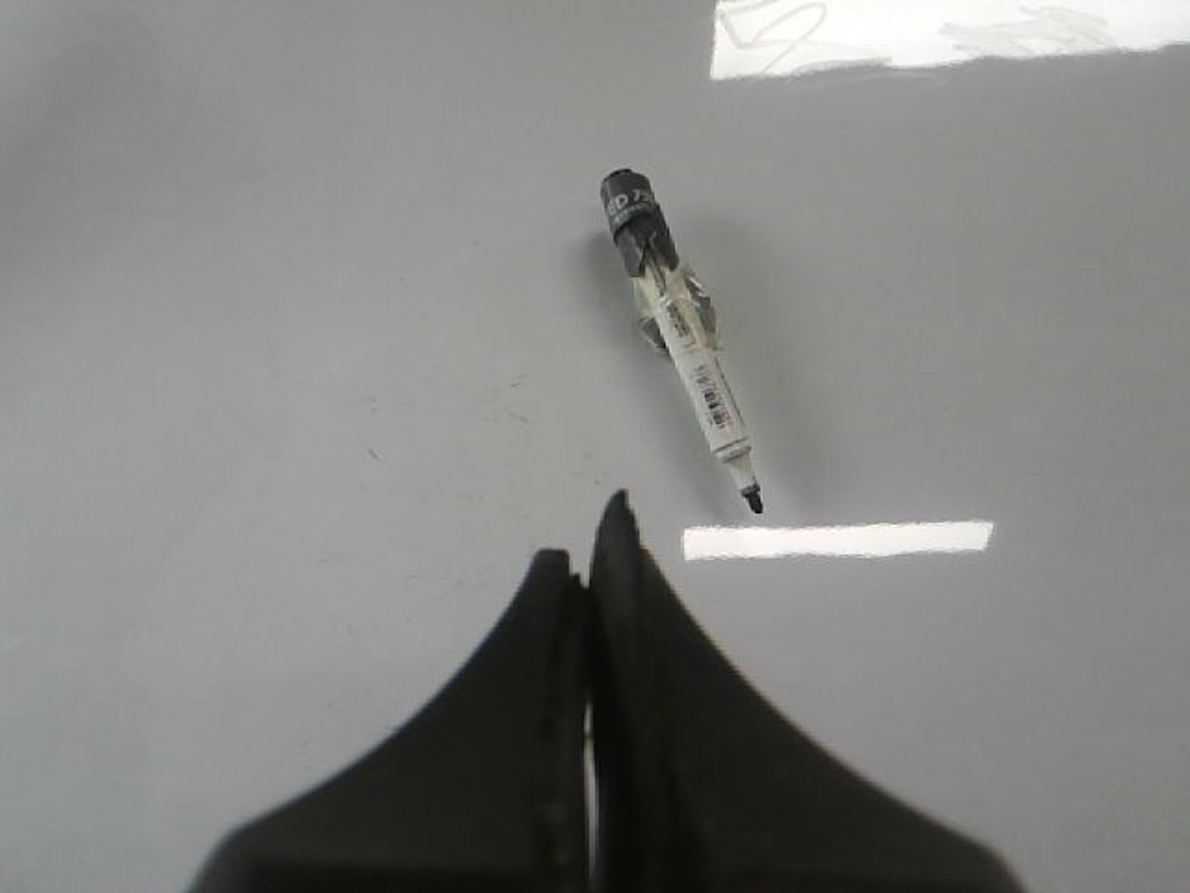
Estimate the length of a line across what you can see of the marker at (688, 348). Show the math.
Actual size ~ 12.9 cm
Edge pixels: (622, 170), (744, 498)
Size in the image = sqrt((744 - 622)**2 + (498 - 170)**2) = 350 px
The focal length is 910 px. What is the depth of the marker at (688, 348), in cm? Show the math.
Distance = focal length * actual size / size in the image = 910 * 12.9 / 350 = 33.5 cm
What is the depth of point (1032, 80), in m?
0.38
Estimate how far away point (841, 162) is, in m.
0.37
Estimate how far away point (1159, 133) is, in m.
0.37
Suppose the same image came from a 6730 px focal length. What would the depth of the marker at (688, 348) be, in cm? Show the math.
Distance = focal length * actual size / size in the image = 6730 * 12.9 / 350 = 248.0 cm
